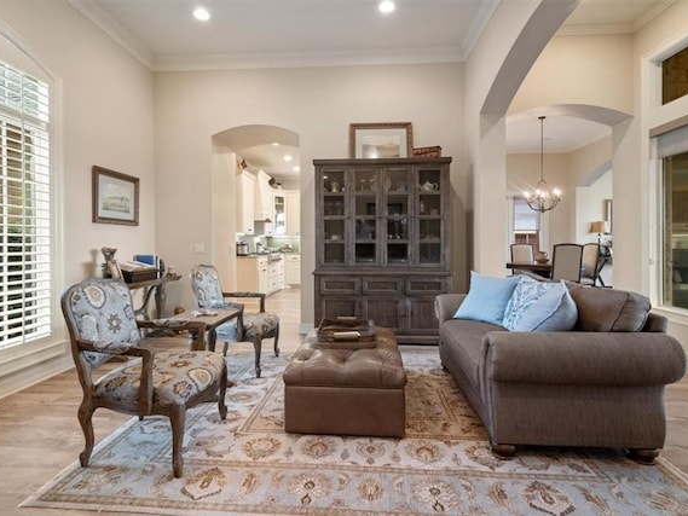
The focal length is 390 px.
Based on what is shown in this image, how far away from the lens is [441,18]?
4.19m

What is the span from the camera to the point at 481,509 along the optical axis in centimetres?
179

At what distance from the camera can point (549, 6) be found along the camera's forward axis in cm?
279

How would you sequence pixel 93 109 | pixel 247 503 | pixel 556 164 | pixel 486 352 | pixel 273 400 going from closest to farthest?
1. pixel 247 503
2. pixel 486 352
3. pixel 273 400
4. pixel 93 109
5. pixel 556 164

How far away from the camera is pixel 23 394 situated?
3.03 meters

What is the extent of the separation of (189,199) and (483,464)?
4.49 meters

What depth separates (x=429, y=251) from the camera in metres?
4.49

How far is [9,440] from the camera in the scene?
7.67ft

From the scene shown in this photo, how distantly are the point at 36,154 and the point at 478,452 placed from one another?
13.4 feet

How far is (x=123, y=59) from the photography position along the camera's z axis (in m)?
4.44

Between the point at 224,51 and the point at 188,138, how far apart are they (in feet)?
3.84

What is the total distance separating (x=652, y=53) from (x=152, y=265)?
5857 mm

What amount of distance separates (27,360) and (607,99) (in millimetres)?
6211

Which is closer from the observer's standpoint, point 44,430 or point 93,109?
point 44,430

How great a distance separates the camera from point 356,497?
6.09 ft

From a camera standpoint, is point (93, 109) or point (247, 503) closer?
point (247, 503)

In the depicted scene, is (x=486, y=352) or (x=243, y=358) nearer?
(x=486, y=352)

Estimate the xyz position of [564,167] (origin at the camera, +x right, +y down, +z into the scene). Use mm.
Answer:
(4815, -1991, 8742)

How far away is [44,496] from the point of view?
183 centimetres

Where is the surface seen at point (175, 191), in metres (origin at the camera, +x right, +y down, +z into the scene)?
(-2.22, -0.88, 5.11)

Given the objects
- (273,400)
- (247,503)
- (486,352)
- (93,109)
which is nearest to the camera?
(247,503)

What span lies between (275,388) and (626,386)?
2.32 m

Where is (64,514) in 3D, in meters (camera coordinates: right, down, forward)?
(-1.25, 1.15, 1.72)
